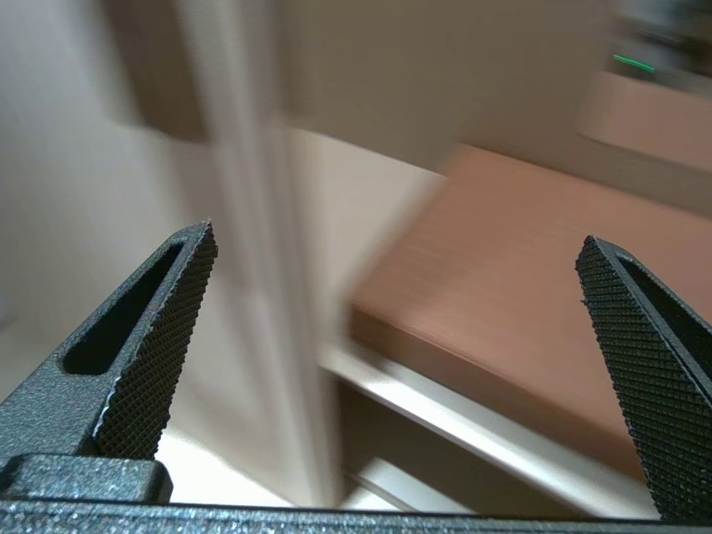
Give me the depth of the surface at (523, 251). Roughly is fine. approx. 68 cm
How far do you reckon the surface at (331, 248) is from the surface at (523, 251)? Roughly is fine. approx. 31 cm
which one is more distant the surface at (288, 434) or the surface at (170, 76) the surface at (288, 434)
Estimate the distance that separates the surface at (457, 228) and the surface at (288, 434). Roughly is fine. approx. 38 cm
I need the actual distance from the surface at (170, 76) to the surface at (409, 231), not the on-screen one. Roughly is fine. approx. 46 cm
